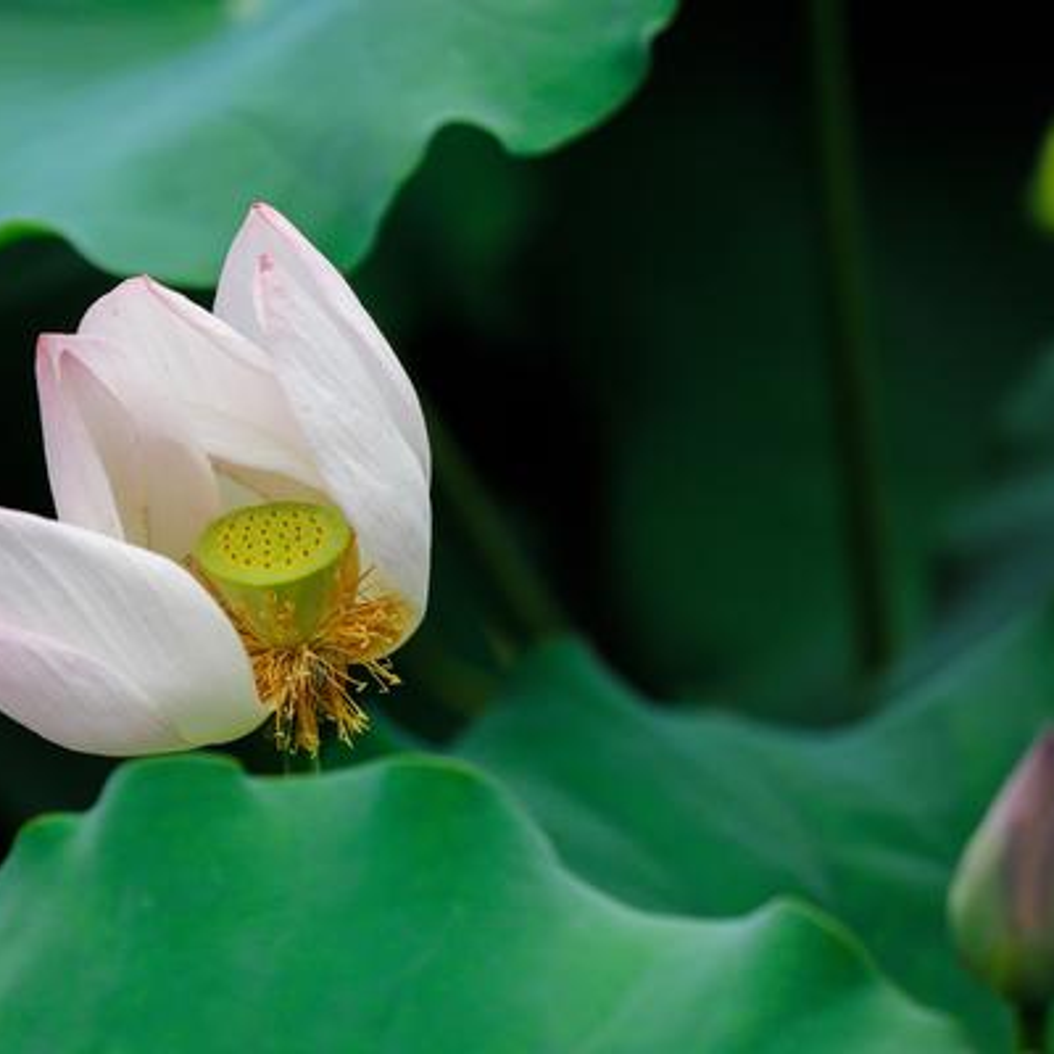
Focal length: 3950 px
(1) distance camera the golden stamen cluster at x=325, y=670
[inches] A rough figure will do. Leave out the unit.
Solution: 31
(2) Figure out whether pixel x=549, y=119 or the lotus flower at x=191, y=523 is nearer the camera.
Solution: lotus flower at x=191, y=523
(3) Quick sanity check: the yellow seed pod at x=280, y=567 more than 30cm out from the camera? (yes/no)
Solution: Yes
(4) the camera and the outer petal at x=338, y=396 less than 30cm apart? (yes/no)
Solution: No
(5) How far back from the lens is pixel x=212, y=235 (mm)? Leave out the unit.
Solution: 968
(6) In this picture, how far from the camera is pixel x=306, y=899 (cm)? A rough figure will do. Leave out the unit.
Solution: 80
